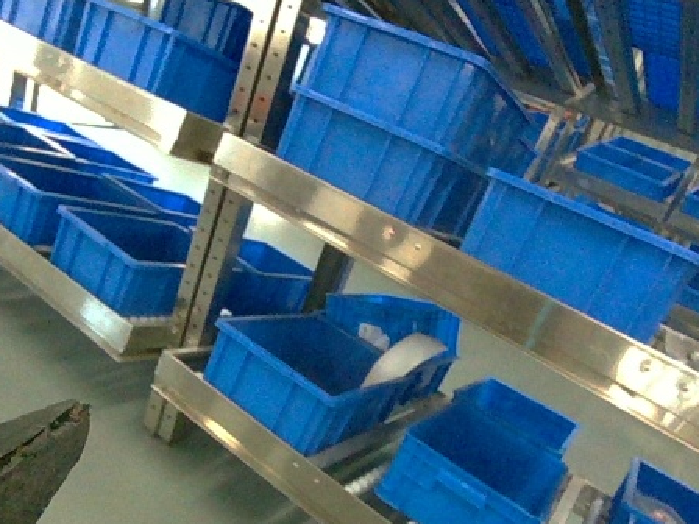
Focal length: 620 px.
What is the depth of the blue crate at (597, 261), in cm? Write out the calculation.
Actual size ≈ 34.9 cm
Endpoints: (481, 204), (674, 300)
Apparent size = √((674 − 481)² + (300 − 204)²) = 216 px
Distance from the camera = focal length × actual size ÷ apparent size = 620 × 34.9 ÷ 216 = 100.2 cm
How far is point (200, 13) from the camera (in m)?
1.815
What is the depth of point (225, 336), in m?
1.439
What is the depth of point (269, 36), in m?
1.370
